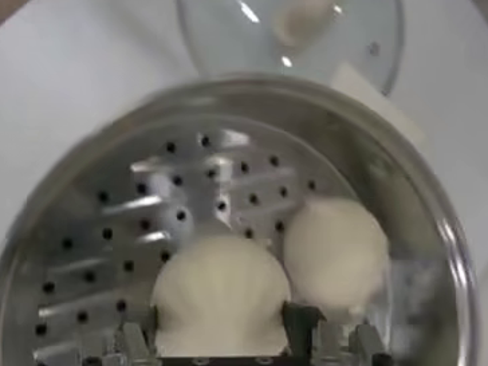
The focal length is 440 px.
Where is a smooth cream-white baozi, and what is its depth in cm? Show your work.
Position in the image: (337, 244)
Endpoints: (333, 312), (339, 199)
Size in the image = sqrt((339 - 333)^2 + (312 - 199)^2) = 113 px
Real size: about 7.5 cm
Distance from the camera = focal length * real size / size in the image = 440 * 7.5 / 113 = 29.2 cm
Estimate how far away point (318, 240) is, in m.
0.287
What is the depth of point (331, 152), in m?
0.309
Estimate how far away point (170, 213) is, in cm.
28.8
